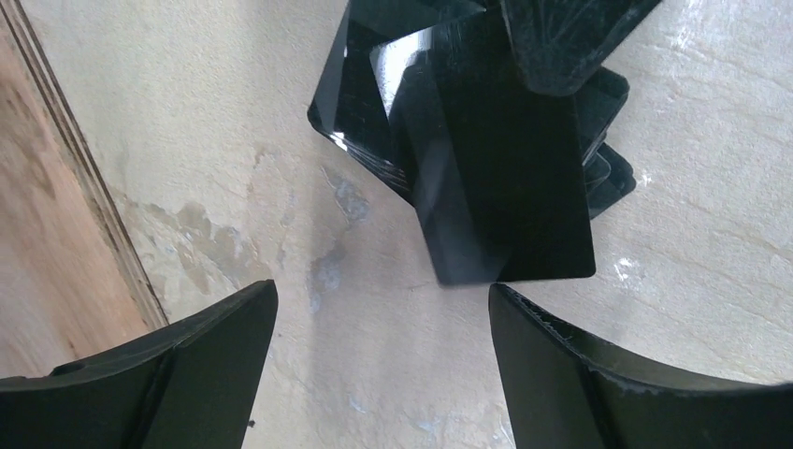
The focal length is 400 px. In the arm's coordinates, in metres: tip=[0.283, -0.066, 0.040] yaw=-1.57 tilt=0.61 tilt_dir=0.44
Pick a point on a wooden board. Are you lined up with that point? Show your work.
Wooden board: pixel (78, 301)
Going straight down, the gripper lands at: (404, 263)
Offset right in the image ≈ -0.176 m
Offset up in the image ≈ -0.035 m
Image right, in the arm's axes = (cos(yaw), sin(yaw)) = (cos(-1.57), sin(-1.57)) = (0.001, -1.000)
Image up, in the arm's axes = (-sin(yaw), cos(yaw)) = (1.000, 0.001)
Move = offset right × image right + offset up × image up = -0.176 × (0.001, -1.000) + (-0.035) × (1.000, 0.001) = (-0.035, 0.176) m
Goal = tip + move = (0.283, -0.066) + (-0.035, 0.176) = (0.248, 0.110) m
Distance to move = √((-0.035)² + 0.176²) = 0.179 m
Lined up (within 0.02 m)? 0.179 ≥ 0.02, so no
